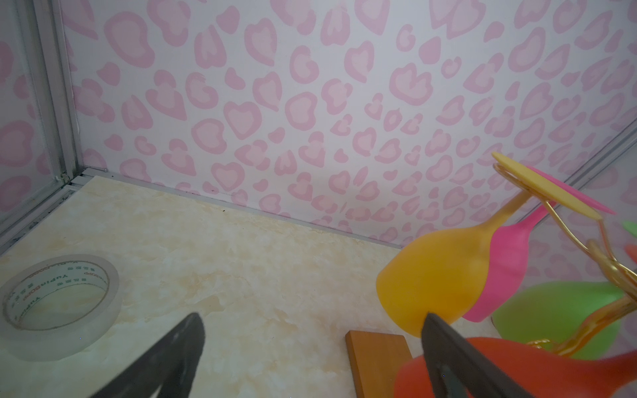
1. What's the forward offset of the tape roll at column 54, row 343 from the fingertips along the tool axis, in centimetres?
approximately 8.4 cm
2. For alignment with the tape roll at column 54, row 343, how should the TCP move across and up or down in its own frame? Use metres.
0.262 m to the left and 0.139 m down
